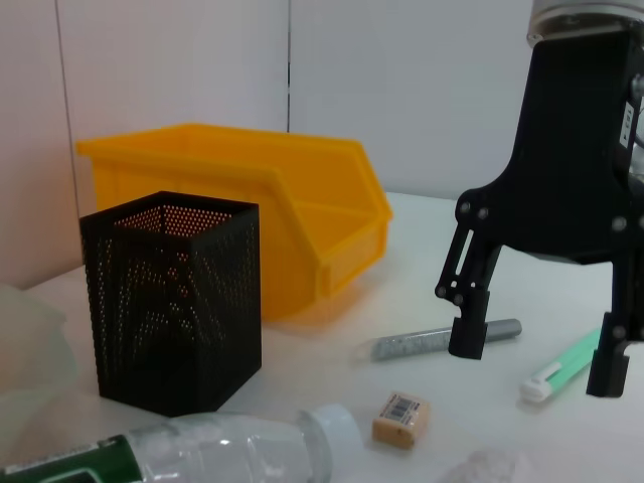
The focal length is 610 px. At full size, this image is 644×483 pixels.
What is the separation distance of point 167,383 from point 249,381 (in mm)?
60

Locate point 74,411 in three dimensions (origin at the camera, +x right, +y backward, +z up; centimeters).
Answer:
(-13.5, -34.9, -9.4)

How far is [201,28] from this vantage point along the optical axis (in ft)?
2.235

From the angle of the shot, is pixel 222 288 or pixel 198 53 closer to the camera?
pixel 222 288

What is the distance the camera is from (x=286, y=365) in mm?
400

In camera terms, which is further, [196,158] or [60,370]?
[196,158]

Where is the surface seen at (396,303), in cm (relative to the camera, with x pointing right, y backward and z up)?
(6.6, -49.8, -4.8)

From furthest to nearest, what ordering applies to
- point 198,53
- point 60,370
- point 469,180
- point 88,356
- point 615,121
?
1. point 469,180
2. point 198,53
3. point 88,356
4. point 60,370
5. point 615,121

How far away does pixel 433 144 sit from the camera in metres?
0.830

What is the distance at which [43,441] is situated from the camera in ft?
1.062

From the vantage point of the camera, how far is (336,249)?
1.412 feet

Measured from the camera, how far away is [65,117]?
52.9cm

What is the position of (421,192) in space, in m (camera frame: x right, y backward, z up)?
(0.147, -0.855, 0.072)

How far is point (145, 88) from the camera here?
0.614 m

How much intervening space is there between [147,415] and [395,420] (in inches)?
5.47

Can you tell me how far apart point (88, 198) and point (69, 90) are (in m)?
0.098

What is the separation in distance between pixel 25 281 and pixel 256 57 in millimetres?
422

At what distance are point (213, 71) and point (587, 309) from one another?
473mm

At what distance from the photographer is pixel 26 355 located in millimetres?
341

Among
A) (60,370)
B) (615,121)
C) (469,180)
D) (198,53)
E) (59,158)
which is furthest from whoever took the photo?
(469,180)

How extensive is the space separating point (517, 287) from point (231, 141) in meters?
0.286

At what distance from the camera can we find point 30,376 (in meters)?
0.329

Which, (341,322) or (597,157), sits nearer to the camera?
(597,157)
